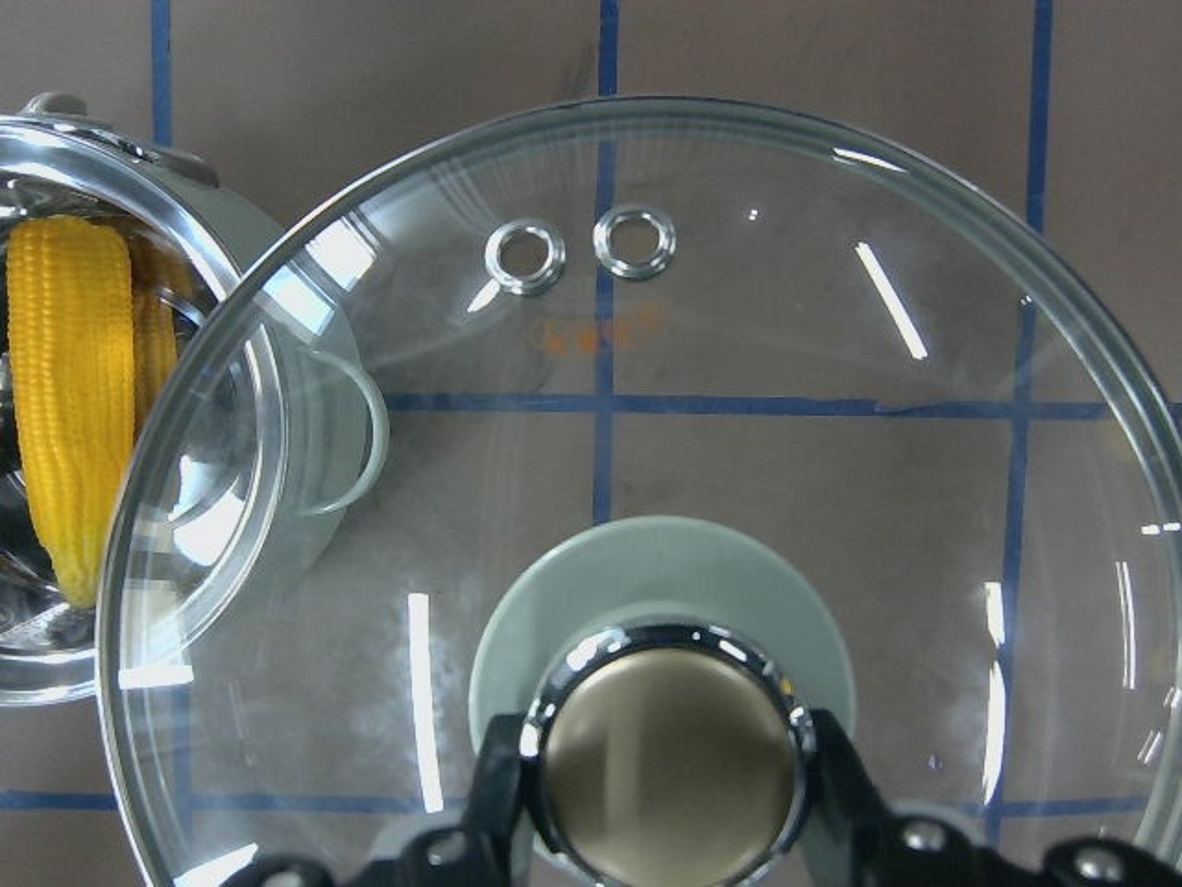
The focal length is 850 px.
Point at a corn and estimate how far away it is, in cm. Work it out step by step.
Position in the image: (71, 337)
Opposite edges: (71, 218), (71, 603)
Apparent size = 603 - 218 = 385 px
Physical size ≈ 17.9 cm
Depth = focal length · physical size / apparent size = 850 · 17.9 / 385 = 39.5 cm
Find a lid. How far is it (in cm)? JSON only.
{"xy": [876, 546], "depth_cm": 47.9}
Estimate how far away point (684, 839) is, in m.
0.13
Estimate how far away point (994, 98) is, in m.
0.46
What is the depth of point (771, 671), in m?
0.13
